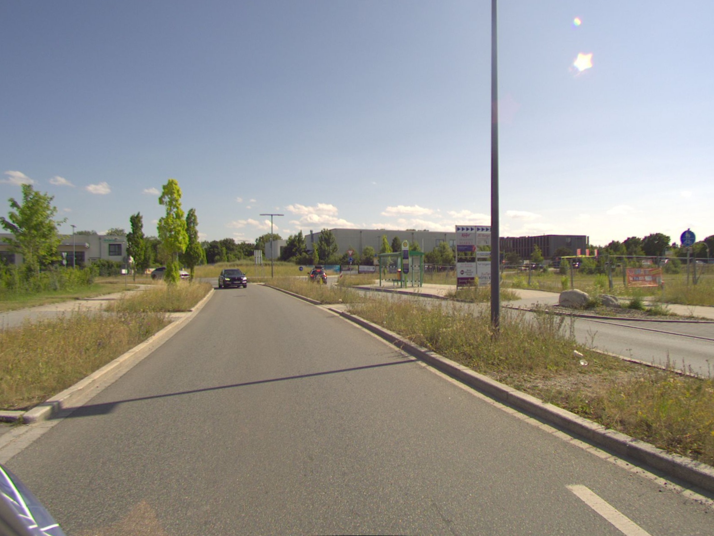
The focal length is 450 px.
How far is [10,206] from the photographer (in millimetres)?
27047

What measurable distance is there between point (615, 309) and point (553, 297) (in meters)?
6.94

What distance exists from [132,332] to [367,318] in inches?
217

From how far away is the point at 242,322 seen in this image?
43.6 ft

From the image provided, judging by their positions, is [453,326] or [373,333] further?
[373,333]

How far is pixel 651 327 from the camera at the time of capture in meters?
11.0

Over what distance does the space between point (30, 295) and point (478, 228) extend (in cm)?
2298

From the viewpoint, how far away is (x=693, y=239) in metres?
16.3

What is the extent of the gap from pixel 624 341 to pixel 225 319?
1115 centimetres

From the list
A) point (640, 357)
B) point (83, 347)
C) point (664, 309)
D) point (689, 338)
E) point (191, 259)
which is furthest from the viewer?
point (191, 259)

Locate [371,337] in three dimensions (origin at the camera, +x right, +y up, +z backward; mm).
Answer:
(299, -1426, -9371)

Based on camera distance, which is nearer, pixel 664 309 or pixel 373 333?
pixel 373 333

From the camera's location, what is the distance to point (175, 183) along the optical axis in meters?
23.6

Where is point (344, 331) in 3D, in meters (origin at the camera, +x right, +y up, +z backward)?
(-0.30, -1.46, -10.55)

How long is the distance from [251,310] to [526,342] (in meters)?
13.0

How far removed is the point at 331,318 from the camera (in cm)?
1329

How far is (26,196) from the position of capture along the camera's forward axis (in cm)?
2713

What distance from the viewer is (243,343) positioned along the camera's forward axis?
915cm

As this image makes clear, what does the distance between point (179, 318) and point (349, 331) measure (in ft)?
24.6

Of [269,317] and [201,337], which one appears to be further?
[269,317]

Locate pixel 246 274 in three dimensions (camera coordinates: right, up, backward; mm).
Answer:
(-14817, -852, -60195)

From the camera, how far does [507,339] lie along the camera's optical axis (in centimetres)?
622

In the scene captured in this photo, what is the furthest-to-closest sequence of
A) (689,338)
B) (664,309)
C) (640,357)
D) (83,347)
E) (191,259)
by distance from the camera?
(191,259) → (664,309) → (689,338) → (83,347) → (640,357)
